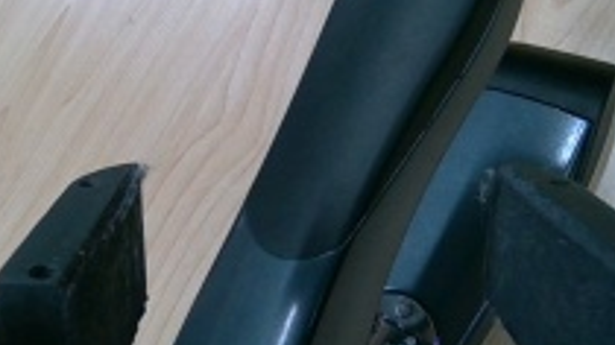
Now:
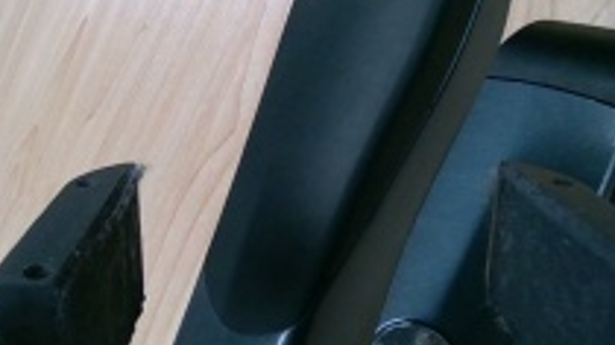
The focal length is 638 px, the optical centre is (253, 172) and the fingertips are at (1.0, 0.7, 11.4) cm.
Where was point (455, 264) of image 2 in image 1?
[434, 243]
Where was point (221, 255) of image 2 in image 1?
[262, 199]
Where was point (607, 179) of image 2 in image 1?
[567, 175]
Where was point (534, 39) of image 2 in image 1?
[510, 56]
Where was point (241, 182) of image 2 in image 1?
[279, 147]
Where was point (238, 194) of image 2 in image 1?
[276, 156]
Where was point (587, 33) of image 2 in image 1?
[552, 55]
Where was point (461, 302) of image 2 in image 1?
[437, 275]
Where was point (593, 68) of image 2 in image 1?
[558, 83]
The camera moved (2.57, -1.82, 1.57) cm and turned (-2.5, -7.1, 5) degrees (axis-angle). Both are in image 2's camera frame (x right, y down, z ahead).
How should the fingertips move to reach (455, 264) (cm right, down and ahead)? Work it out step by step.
Same point in image 1: (434, 243)
Lens distortion: small
With the camera's turn undone = (434, 243) rotated by (2.5, 7.1, -5) degrees = (527, 197)
Parallax in x = 527 - 455 = 72 px
Pixels from centre = 527 - 253 = 274 px
Depth = (focal length * move right - pixels from centre * move ahead) / parallax = (638 * 2.57 - 274 * 1.57) / 72 = (1639.66 - 430.18) / 72 = 1209.48 / 72 = 16.8 cm
Right of the camera = (x - centre x) * depth / focal length = (455 - 253) * 16.8 / 638 = 5.3 cm
Down from the camera = (y - centre y) * depth / focal length = (264 - 172) * 16.8 / 638 = 2.4 cm
From the fingertips = (right, down, depth) - fingertips = (5.3, 2.4, 16.8) - (1.0, 0.7, 11.4) = (4.3, 1.7, 5.4) cm
If I closed now, would that point be between the fingertips? no
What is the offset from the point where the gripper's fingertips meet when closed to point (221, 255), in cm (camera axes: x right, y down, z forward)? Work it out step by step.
Same point in image 1: (262, 199)
Lens distortion: small
With the camera's turn undone = (262, 199) rotated by (2.5, 7.1, -5) degrees = (343, 167)
Parallax in x = 343 - 221 = 122 px
Pixels from centre = 343 - 253 = 90 px
Depth = (focal length * move right - pixels from centre * move ahead) / parallax = (638 * 2.57 - 90 * 1.57) / 122 = (1639.66 - 141.3) / 122 = 1498.36 / 122 = 12.3 cm
Right of the camera = (x - centre x) * depth / focal length = (221 - 253) * 12.3 / 638 = -0.6 cm
Down from the camera = (y - centre y) * depth / focal length = (255 - 172) * 12.3 / 638 = 1.6 cm
From the fingertips = (right, down, depth) - fingertips = (-0.6, 1.6, 12.3) - (1.0, 0.7, 11.4) = (-1.6, 0.9, 0.9) cm
If I closed now, would that point be between the fingertips? maybe
